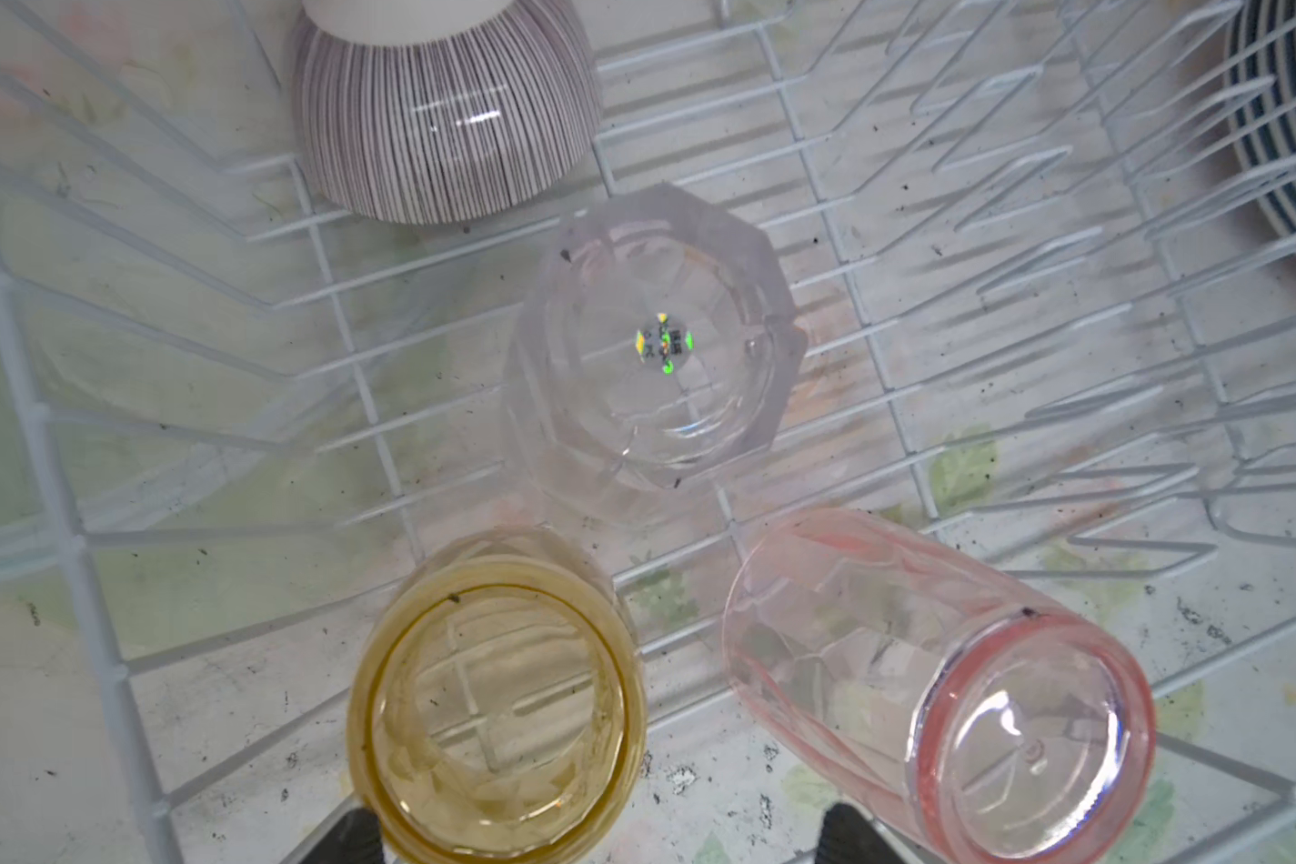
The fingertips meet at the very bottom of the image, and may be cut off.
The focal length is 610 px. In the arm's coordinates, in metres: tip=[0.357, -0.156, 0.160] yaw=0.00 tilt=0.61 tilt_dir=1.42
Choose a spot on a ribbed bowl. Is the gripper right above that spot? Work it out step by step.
Ribbed bowl: at (446, 114)
Spot straight below the gripper: (577, 771)
Offset right in the image: about -0.037 m
Offset up in the image: about 0.167 m
Image right, in the arm's axes = (cos(yaw), sin(yaw)) = (cos(0.00), sin(0.00)) = (1.000, 0.000)
Image up, in the arm's axes = (-sin(yaw), cos(yaw)) = (0.000, 1.000)
Move = offset right * image right + offset up * image up = -0.037 * (1.000, 0.000) + 0.167 * (0.000, 1.000) = (-0.037, 0.167) m
Goal = tip + move = (0.357, -0.156) + (-0.037, 0.167) = (0.320, 0.011) m
Length of the move = sqrt((-0.037)^2 + 0.167^2) = 0.171 m
Lined up (within 0.02 m)? 0.171 >= 0.02, so no
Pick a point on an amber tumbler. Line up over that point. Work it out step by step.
Amber tumbler: at (498, 709)
Spot straight below the gripper: (577, 771)
Offset right in the image: about -0.023 m
Offset up in the image: about -0.006 m (as if seen from straight overhead; perspective puts the point's pixel above the landing spot)
Image right, in the arm's axes = (cos(yaw), sin(yaw)) = (cos(0.00), sin(0.00)) = (1.000, 0.000)
Image up, in the arm's axes = (-sin(yaw), cos(yaw)) = (0.000, 1.000)
Move = offset right * image right + offset up * image up = -0.023 * (1.000, 0.000) + (-0.006) * (0.000, 1.000) = (-0.023, -0.006) m
Goal = tip + move = (0.357, -0.156) + (-0.023, -0.006) = (0.334, -0.162) m
Length of the move = sqrt((-0.023)^2 + (-0.006)^2) = 0.024 m
Lined up already (within 0.02 m)? 0.024 >= 0.02, so no
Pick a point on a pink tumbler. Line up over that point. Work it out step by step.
Pink tumbler: at (932, 691)
Spot straight below the gripper: (577, 771)
Offset right in the image: about 0.080 m
Offset up in the image: about 0.015 m
Image right, in the arm's axes = (cos(yaw), sin(yaw)) = (cos(0.00), sin(0.00)) = (1.000, 0.000)
Image up, in the arm's axes = (-sin(yaw), cos(yaw)) = (0.000, 1.000)
Move = offset right * image right + offset up * image up = 0.080 * (1.000, 0.000) + 0.015 * (0.000, 1.000) = (0.080, 0.015) m
Goal = tip + move = (0.357, -0.156) + (0.080, 0.015) = (0.437, -0.141) m
Length of the move = sqrt(0.080^2 + 0.015^2) = 0.081 m
Lined up already (within 0.02 m)? 0.081 >= 0.02, so no
